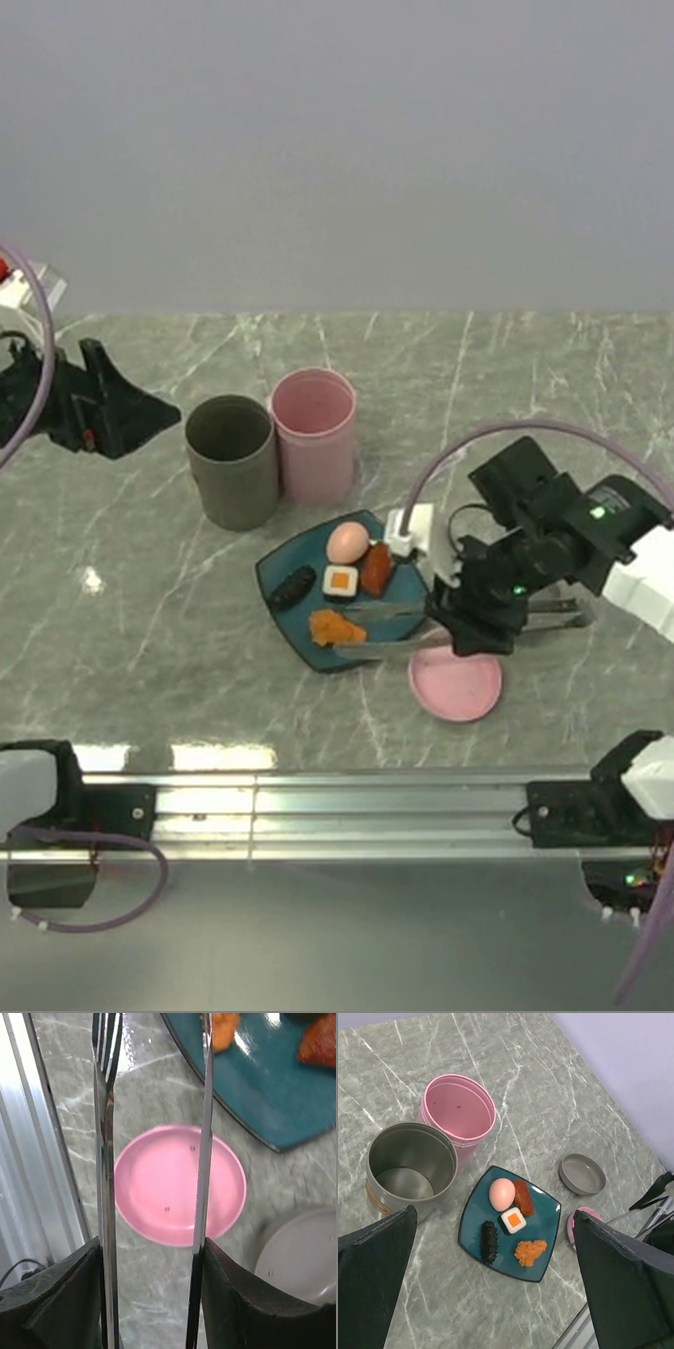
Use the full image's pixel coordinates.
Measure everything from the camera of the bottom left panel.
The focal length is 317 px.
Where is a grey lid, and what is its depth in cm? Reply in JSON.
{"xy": [314, 1254], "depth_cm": 29.3}
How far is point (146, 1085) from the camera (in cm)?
27.0
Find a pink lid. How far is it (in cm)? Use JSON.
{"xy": [180, 1185], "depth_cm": 28.6}
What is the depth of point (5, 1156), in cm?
30.5
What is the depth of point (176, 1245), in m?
0.289
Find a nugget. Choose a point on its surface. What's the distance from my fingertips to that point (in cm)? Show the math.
Where the fingertips would meet: at (151, 1243), depth ≈ 14.9 cm
Nugget: at (221, 1029), depth ≈ 22.2 cm
Ahead = object depth - fingertip depth = 22.2 - 14.9 = 7.3 cm
Right of the fingertips ≈ 4.7 cm
Down from the fingertips ≈ -14.2 cm
Distance = sqrt(ahead^2 + right^2 + down^2) = sqrt(7.3^2 + 4.7^2 + (-14.2)^2) = 16.6 cm
